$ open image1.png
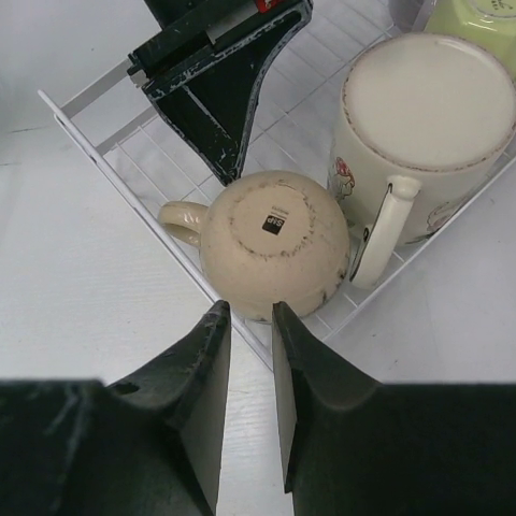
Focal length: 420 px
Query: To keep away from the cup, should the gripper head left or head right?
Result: left
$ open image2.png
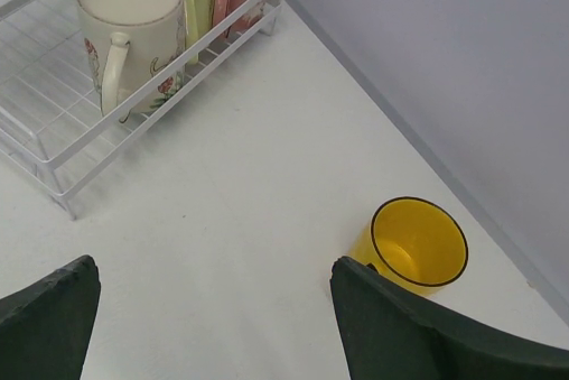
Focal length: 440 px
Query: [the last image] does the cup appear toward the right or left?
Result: left
